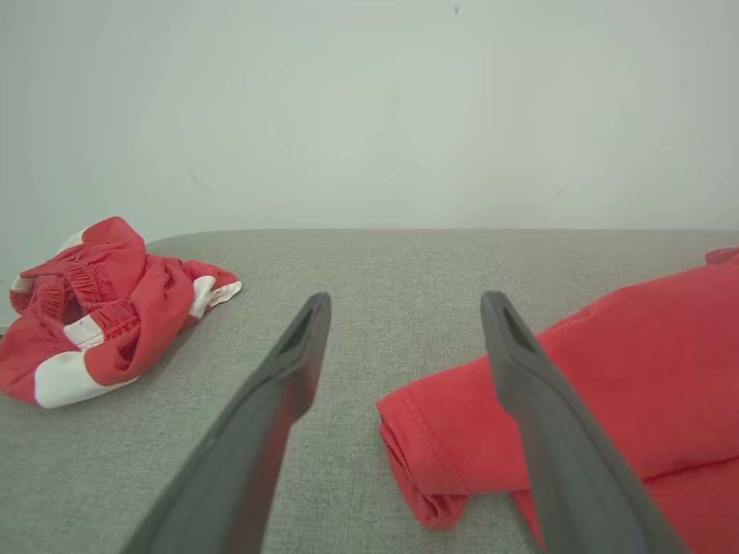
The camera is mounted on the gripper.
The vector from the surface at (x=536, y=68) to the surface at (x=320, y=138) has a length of 32.8 cm.
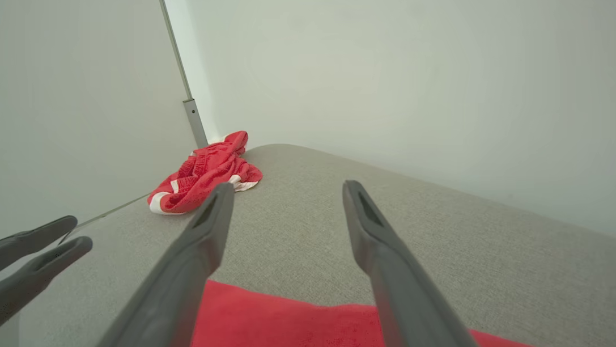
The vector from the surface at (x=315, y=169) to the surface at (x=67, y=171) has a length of 85.7 cm.
